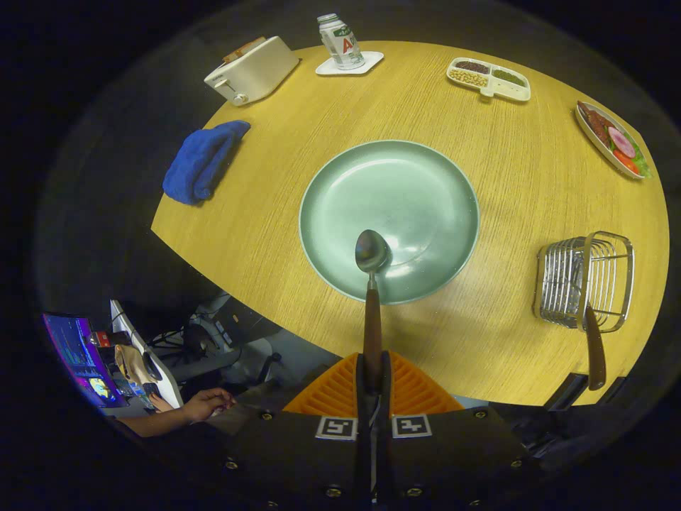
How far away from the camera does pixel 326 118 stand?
0.34m

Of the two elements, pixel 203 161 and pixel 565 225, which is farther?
pixel 203 161

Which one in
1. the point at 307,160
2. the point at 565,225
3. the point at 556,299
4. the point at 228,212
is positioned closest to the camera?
the point at 556,299

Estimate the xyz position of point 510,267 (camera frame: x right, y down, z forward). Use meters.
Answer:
(0.193, 0.014, 0.214)

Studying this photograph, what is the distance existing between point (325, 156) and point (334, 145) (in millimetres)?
26

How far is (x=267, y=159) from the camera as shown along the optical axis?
36.1cm

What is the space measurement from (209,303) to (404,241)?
1407mm

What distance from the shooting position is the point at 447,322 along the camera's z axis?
23.3cm

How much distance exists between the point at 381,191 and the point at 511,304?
22.2 centimetres

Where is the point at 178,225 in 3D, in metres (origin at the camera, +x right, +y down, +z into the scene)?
(-0.376, -0.082, 0.436)

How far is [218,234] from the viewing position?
373 mm

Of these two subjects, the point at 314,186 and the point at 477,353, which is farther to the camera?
the point at 314,186

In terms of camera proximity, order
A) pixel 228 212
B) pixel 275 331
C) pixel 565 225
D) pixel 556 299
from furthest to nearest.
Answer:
pixel 275 331 > pixel 228 212 > pixel 565 225 > pixel 556 299

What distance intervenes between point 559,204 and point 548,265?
0.367 feet

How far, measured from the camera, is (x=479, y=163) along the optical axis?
0.24 m

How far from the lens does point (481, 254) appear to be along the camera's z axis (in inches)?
9.03

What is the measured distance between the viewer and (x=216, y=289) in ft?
4.11

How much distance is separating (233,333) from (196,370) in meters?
0.41

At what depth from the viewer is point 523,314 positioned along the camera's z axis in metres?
0.20

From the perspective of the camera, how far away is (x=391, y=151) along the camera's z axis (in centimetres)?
26.6

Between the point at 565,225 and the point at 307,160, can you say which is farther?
the point at 307,160

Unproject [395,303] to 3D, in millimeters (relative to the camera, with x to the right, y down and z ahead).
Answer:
(57, 58, 234)

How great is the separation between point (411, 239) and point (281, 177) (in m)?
0.23
